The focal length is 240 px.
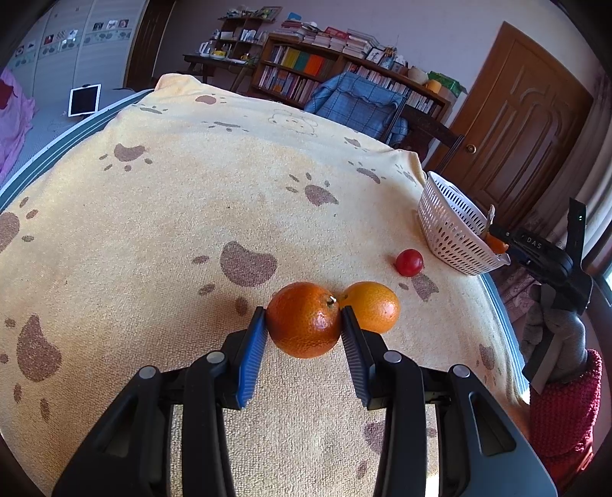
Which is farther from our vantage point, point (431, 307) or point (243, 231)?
point (431, 307)

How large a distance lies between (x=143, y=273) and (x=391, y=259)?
0.23m

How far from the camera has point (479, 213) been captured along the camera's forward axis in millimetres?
343

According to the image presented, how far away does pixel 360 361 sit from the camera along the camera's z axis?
78mm

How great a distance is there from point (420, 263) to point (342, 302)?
117 millimetres

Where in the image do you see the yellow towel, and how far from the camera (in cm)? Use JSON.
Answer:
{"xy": [153, 229], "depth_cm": 15.1}

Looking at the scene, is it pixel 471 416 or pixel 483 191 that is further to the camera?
pixel 483 191

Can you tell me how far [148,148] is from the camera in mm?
208

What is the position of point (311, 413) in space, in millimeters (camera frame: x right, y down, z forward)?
(4, 90, 110)

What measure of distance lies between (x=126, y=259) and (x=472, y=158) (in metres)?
1.75

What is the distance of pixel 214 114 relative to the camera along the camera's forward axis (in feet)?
1.07

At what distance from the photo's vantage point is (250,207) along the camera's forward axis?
21.0 cm

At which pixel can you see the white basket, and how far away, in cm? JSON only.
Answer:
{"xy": [451, 226], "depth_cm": 24.3}

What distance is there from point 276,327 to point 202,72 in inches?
132.35

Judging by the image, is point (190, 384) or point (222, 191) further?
point (222, 191)

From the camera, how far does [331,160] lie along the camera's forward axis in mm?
345

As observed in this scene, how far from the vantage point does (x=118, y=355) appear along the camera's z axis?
0.285ft

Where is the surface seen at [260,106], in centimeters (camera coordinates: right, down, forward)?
(-8.9, -29.7, 41.0)

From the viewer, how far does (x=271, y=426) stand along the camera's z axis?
97 mm

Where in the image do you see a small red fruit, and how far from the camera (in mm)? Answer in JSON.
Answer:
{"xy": [409, 262], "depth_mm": 222}
